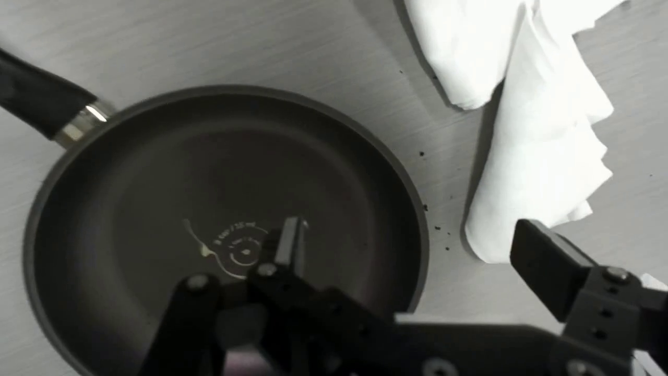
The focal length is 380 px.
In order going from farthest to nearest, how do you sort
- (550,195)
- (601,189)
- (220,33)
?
(601,189), (550,195), (220,33)

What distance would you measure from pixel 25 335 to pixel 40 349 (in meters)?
0.020

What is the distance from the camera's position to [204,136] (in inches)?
12.51

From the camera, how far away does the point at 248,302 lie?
11.0 cm

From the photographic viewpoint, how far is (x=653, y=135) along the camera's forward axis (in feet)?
1.272

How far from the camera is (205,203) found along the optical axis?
13.51 inches

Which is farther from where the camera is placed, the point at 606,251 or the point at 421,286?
the point at 606,251

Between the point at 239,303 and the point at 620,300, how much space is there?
0.340 ft

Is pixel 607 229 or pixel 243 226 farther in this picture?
pixel 607 229

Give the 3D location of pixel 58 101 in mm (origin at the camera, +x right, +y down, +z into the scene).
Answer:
(-177, -56, 246)

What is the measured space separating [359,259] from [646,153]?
0.315m

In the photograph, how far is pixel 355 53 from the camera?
1.039 ft

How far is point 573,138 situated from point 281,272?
306 mm

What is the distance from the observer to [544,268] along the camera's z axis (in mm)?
138

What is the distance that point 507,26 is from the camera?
0.996ft

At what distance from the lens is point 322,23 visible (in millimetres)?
305

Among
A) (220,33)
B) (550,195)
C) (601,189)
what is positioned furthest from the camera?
(601,189)

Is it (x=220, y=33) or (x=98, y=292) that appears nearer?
(x=220, y=33)

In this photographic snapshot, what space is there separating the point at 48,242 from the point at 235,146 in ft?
0.520

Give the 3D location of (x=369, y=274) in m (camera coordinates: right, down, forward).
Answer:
(0.036, 0.085, 0.384)

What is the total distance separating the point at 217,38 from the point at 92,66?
0.318 ft

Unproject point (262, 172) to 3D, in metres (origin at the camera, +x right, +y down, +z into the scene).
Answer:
(-0.063, -0.015, 0.339)

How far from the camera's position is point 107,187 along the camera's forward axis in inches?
12.37
